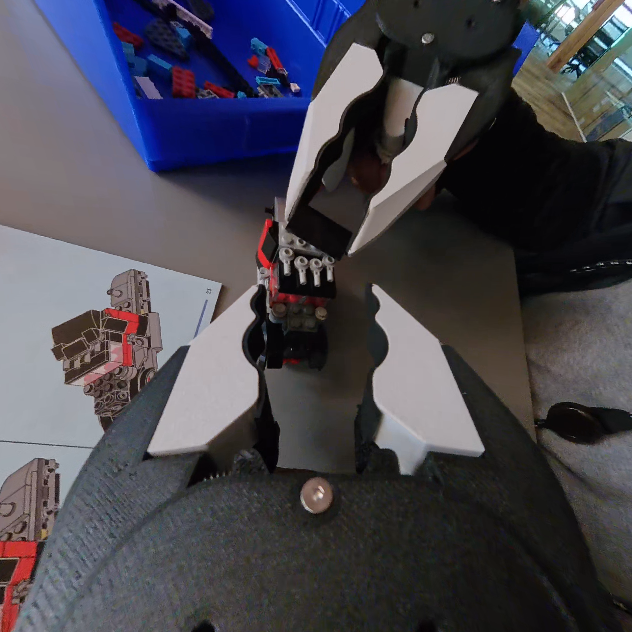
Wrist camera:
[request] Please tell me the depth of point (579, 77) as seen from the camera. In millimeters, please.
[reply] 4216 mm
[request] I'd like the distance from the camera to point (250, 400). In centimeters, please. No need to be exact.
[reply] 7 cm
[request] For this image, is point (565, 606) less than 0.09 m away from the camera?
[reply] yes
